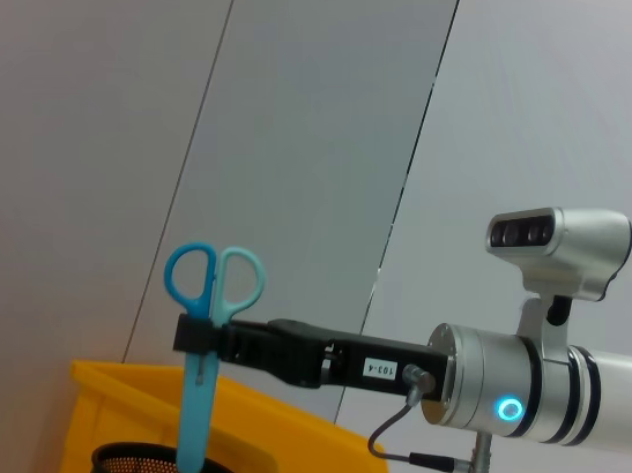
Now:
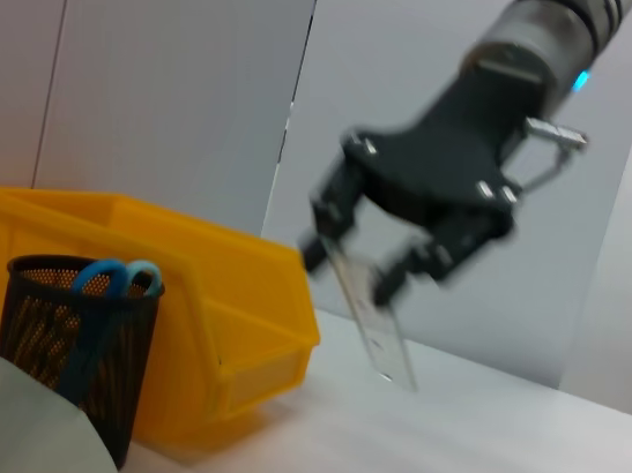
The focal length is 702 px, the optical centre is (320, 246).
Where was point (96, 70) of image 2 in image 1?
[197, 249]
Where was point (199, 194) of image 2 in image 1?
hidden
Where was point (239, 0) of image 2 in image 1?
[335, 184]
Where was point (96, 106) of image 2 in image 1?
[193, 282]
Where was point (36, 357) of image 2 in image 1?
out of view
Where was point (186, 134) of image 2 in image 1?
[275, 308]
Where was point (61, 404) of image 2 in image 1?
out of view
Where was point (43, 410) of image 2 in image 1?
out of view
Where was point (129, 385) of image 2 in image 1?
out of view
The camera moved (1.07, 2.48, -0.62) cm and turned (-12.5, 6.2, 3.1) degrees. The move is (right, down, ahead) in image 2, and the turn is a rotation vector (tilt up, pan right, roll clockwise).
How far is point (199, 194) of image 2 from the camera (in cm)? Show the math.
Match in image 1: hidden, so can't triangulate
Depth by eye ≈ 75.0 cm
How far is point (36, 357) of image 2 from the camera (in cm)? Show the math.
Match in image 1: out of view, so can't triangulate
Depth by eye ≈ 36.0 cm
